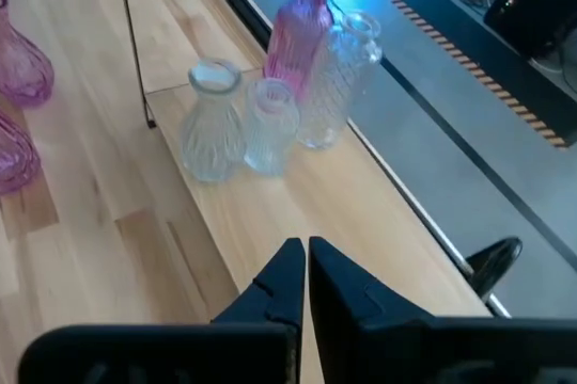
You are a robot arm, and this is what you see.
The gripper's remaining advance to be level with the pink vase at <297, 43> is 27.1cm.
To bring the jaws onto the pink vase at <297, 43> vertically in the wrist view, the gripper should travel 7.4cm up.
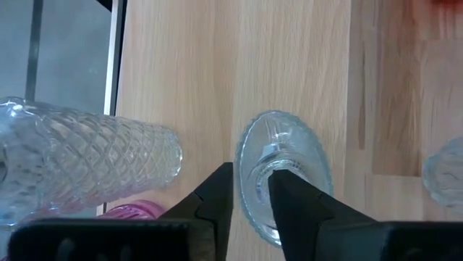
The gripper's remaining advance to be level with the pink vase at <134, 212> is 4.8cm.
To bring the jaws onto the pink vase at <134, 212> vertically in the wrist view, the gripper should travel 6.2cm down.
